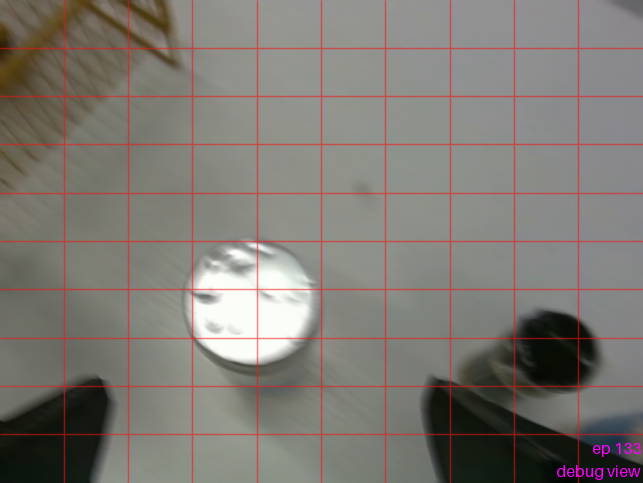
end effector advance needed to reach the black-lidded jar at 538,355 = 3.2in
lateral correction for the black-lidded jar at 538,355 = 5.5in to the right
